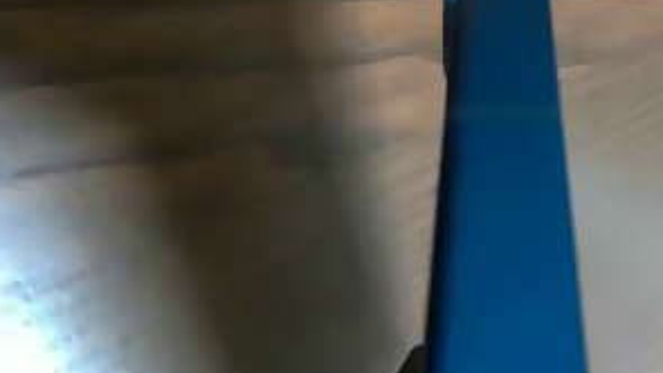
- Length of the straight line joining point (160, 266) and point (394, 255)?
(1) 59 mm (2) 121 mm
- 1
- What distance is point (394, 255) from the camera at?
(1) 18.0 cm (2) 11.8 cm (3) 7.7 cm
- 1
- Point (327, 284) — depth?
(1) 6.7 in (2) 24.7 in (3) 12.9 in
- 1
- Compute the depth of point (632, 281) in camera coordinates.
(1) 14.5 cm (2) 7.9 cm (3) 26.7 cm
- 3
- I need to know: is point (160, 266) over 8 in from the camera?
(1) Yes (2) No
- 2
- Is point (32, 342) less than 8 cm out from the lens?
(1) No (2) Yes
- 1
